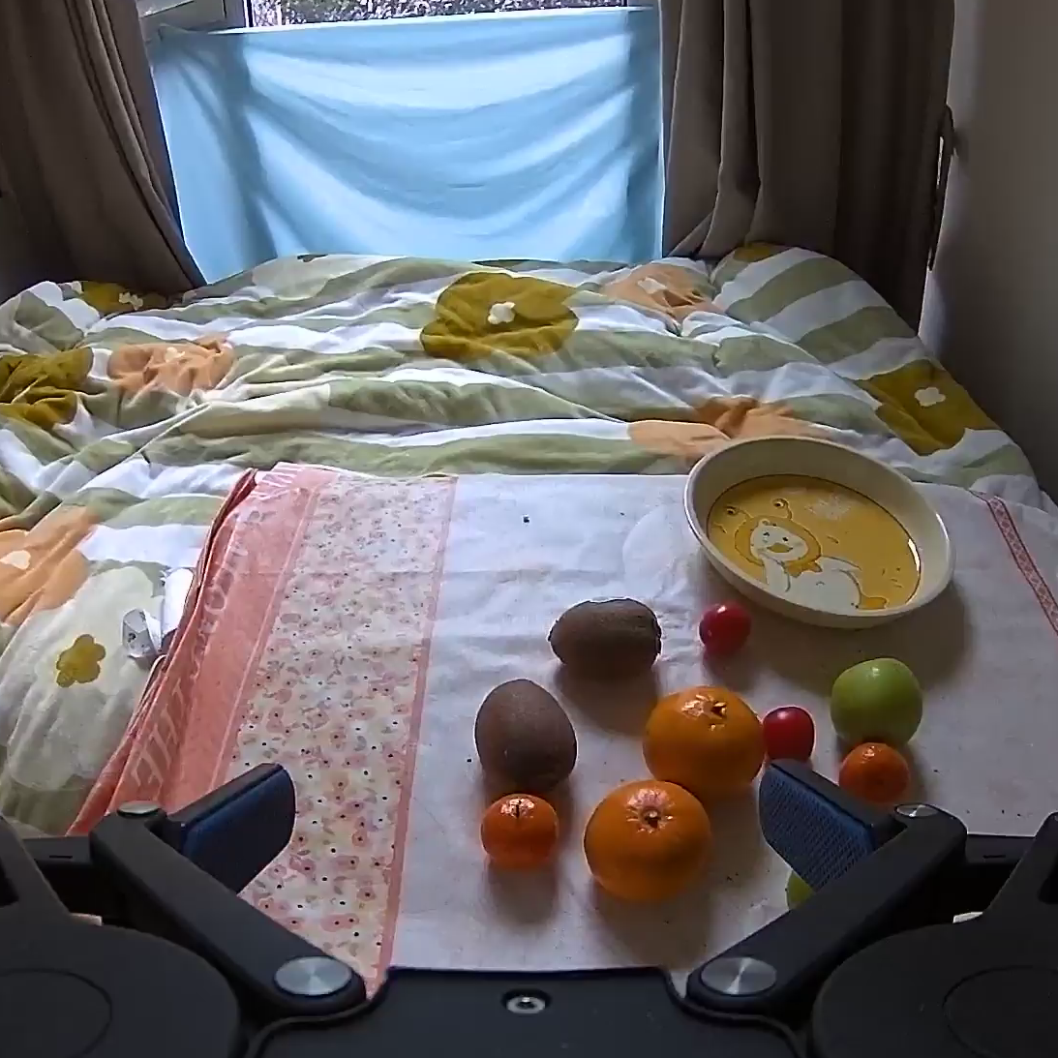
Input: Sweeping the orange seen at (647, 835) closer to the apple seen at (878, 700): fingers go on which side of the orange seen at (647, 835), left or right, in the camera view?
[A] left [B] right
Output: A
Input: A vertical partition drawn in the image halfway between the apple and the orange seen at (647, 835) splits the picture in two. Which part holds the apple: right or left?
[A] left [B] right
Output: B
